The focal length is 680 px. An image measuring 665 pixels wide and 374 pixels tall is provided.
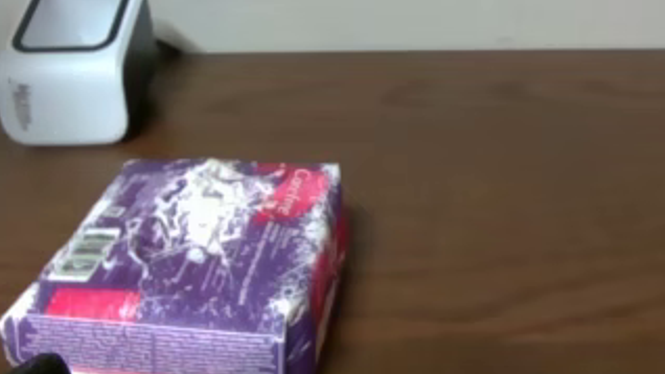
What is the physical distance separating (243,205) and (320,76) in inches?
10.52

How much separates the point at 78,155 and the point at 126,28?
0.308 ft

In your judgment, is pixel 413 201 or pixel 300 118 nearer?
pixel 413 201

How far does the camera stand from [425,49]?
1.946 feet

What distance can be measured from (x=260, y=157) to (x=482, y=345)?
0.703 ft

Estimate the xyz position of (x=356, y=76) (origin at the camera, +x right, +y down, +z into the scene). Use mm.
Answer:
(21, -92, 559)

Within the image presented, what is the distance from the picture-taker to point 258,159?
46.2 cm

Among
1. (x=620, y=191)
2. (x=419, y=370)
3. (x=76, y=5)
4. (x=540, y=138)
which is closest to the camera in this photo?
(x=419, y=370)

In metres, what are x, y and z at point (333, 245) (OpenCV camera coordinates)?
(0.001, 0.027, 0.319)

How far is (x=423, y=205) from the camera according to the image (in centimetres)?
40.6

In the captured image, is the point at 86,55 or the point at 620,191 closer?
the point at 620,191

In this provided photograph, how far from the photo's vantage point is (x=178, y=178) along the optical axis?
0.339 metres

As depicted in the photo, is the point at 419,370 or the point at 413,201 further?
the point at 413,201

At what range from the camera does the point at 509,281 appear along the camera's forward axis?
346mm

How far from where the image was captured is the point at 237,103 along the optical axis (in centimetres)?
53.2

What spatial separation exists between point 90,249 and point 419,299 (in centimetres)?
15.4

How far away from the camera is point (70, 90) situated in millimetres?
465

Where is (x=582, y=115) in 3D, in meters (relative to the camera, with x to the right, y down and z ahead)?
(0.185, -0.052, 0.483)

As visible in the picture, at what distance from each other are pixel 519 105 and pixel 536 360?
0.817 feet

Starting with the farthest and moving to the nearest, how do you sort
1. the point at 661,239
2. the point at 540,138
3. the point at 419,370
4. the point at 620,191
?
the point at 540,138 → the point at 620,191 → the point at 661,239 → the point at 419,370

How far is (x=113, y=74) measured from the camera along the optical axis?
461 millimetres

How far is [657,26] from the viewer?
22.07 inches

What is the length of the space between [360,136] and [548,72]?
18.4cm
